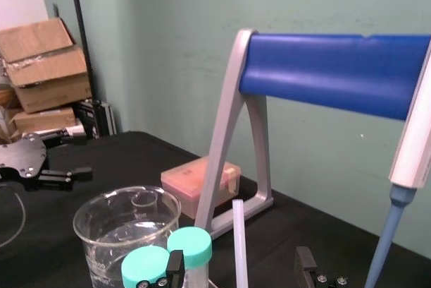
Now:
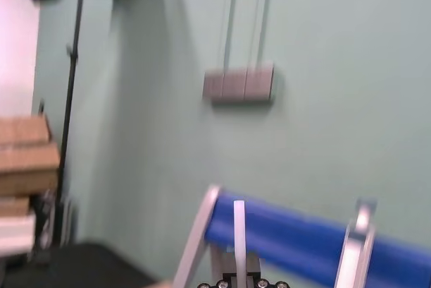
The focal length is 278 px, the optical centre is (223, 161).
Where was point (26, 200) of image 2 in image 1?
[70, 109]
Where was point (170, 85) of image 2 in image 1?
out of view
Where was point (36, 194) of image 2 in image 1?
[78, 103]
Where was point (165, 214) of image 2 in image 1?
[200, 102]
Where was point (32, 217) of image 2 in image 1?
[80, 125]
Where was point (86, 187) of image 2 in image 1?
[120, 89]
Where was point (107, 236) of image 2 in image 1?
[150, 133]
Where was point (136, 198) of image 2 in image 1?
[170, 91]
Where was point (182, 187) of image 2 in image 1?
[214, 69]
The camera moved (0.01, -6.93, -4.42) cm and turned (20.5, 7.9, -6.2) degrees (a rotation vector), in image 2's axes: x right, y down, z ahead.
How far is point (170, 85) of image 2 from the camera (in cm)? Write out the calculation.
Match in image 1: out of view, so can't triangulate
Depth ≈ 108.8 cm
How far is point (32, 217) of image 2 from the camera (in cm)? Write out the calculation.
Match in image 1: (80, 125)
Lens distortion: small
Corrected for the turn = (80, 125) rotated by (-20.5, -7.9, 6.2) degrees = (26, 208)
Shift in y = 208 - 217 = -9 px, too small to triangulate
Depth ≈ 155.0 cm
